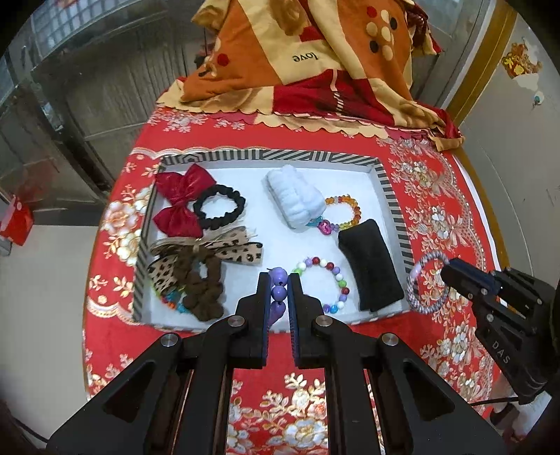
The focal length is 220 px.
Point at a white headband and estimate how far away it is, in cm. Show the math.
Location: (296, 196)
Edge pixels: (277, 204), (312, 185)
Size in the image = √((312 - 277)² + (204 - 185)²) = 40 px
Physical size ≈ 4.9 cm
Depth = focal length × physical size / size in the image = 220 × 4.9 / 40 = 26.9 cm
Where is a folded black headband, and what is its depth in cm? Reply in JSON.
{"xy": [371, 266], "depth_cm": 23.1}
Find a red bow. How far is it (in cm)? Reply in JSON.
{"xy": [182, 203], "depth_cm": 26.0}
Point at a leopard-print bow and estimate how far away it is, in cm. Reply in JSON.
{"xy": [239, 253], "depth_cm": 24.3}
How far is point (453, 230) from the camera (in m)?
0.304
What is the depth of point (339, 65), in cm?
36.8
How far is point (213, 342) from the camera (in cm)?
6.4
